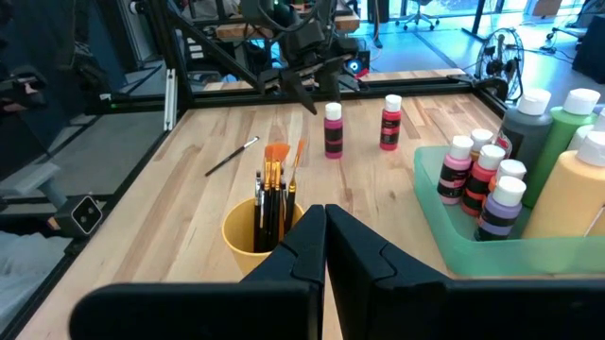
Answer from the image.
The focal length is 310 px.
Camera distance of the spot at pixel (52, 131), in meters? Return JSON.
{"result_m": 2.43}
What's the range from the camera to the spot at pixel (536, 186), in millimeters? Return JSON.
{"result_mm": 392}
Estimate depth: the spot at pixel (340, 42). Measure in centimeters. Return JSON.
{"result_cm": 54}
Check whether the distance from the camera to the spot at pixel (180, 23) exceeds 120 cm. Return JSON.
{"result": false}
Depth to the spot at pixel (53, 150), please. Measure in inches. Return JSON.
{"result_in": 93}
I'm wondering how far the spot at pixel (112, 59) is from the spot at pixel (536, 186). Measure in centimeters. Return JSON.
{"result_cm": 399}
